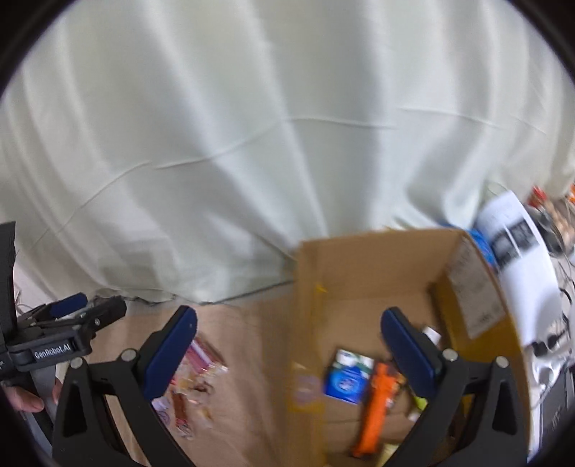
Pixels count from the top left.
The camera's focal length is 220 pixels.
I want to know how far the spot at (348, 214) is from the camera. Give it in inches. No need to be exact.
About 14 in.
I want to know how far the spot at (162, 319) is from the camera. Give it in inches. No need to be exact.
About 17 in.
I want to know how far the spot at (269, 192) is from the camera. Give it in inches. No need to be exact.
About 12 in.
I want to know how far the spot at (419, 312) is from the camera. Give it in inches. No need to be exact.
About 13 in.
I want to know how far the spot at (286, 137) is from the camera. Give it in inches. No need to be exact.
About 11 in.
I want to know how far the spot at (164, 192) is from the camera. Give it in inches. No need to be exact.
About 12 in.
